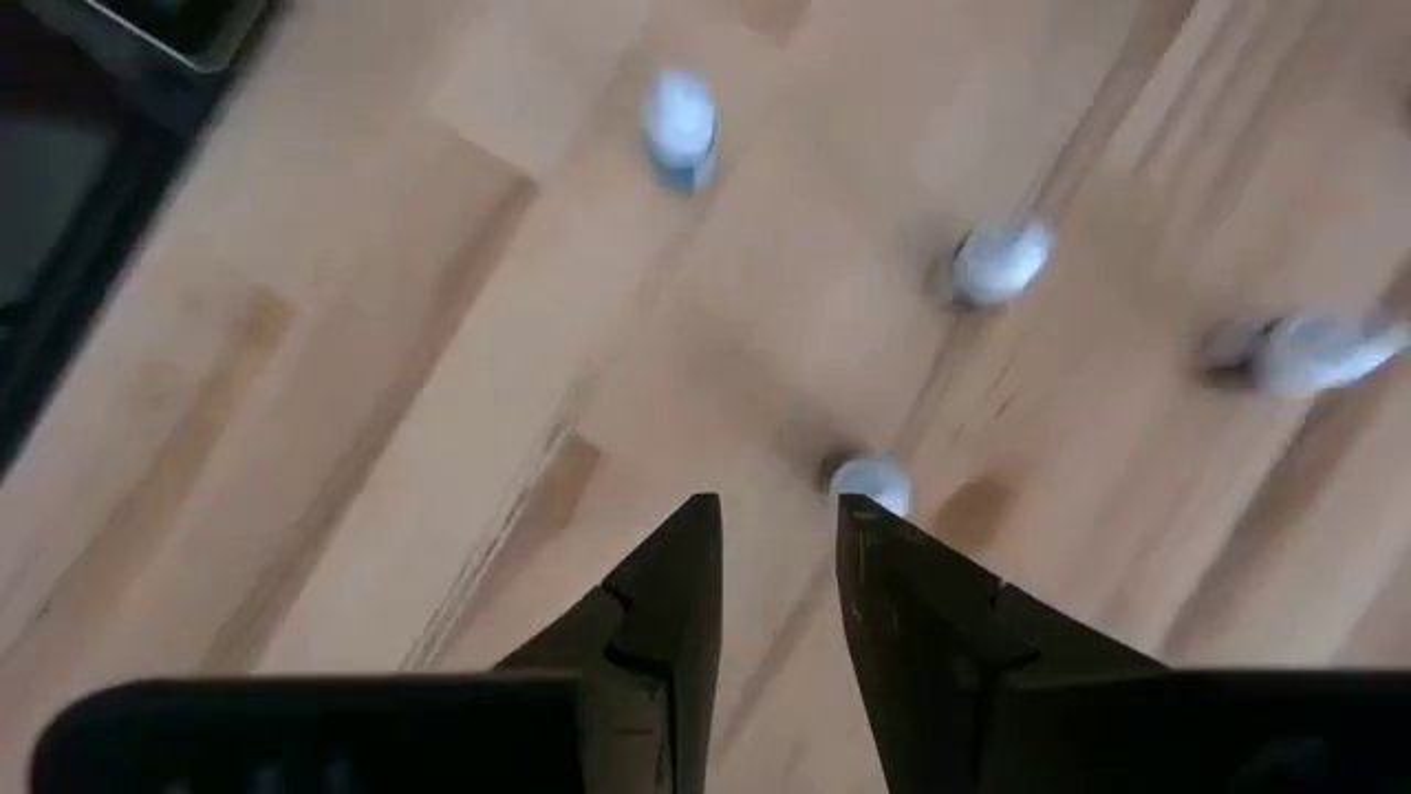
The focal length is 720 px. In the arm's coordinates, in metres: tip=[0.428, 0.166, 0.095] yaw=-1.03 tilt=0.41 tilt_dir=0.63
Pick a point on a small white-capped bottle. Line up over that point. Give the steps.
Small white-capped bottle: at (874, 477)
Where the gripper would land: (767, 481)
Gap right in the picture ~ 0.023 m
Gap up in the picture ~ 0.004 m
Picture right, in the arm's axes = (cos(yaw), sin(yaw)) = (cos(-1.03), sin(-1.03)) = (0.515, -0.857)
Picture up, in the arm's axes = (-sin(yaw), cos(yaw)) = (0.857, 0.515)
Move = gap right * picture right + gap up * picture up = 0.023 * (0.515, -0.857) + 0.004 * (0.857, 0.515) = (0.015, -0.018) m
New position = tip + move = (0.428, 0.166) + (0.015, -0.018) = (0.443, 0.148) m
Length of the move = sqrt(0.015**2 + (-0.018)**2) = 0.023 m
Lined up before the move (within 0.02 m)? 0.023 >= 0.02, so no
